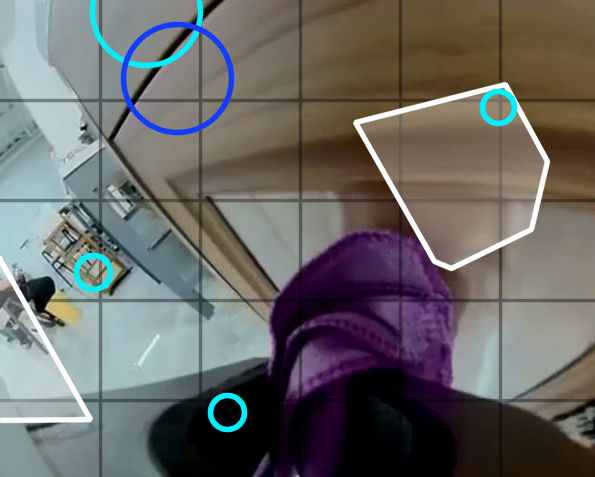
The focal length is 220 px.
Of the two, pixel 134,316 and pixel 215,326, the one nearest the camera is pixel 215,326.
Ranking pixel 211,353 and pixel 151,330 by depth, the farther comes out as pixel 151,330.
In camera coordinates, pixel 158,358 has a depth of 97.7 cm.
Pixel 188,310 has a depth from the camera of 113.3 cm.
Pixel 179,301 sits 121.5 cm from the camera.
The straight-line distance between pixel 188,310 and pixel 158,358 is 29.9 cm.
